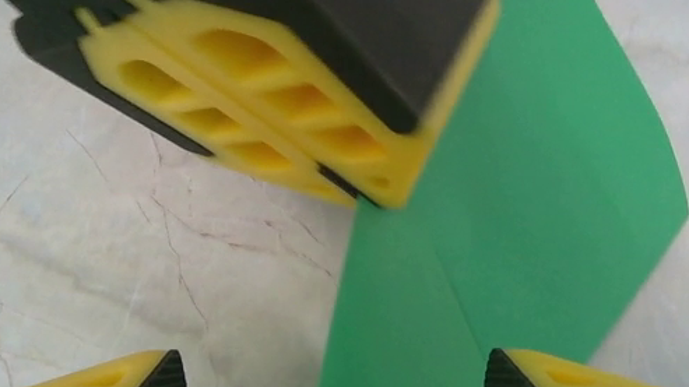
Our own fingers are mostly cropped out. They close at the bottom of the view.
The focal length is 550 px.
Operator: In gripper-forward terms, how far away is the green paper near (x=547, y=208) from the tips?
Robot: Around 0.082 m forward.
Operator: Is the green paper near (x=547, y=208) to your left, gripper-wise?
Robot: no
